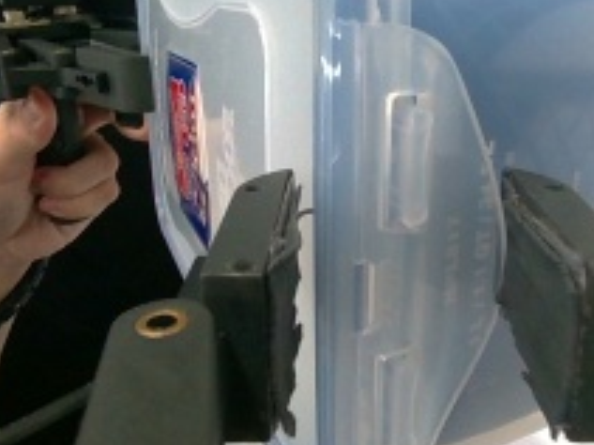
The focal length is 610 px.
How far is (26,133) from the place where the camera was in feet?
0.987

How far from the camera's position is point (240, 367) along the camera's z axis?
77 mm

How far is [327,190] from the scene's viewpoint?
3.65 inches

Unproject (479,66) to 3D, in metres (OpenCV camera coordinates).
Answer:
(0.031, -0.027, 0.101)

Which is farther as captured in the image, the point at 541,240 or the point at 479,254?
the point at 479,254

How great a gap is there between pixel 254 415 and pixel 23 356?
4.671ft

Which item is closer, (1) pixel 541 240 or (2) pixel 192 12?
(1) pixel 541 240

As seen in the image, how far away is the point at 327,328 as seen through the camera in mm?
98

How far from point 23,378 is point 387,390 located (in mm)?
1434

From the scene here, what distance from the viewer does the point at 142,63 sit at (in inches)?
9.75

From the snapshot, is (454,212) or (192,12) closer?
(454,212)

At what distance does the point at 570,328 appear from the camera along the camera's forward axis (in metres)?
0.075

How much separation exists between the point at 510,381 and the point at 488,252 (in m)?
0.052

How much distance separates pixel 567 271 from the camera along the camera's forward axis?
76 millimetres

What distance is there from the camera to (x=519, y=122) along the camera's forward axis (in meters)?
0.112

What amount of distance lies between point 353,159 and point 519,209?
27mm

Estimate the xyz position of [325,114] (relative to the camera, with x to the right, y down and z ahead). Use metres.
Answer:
(0.004, -0.016, 0.090)
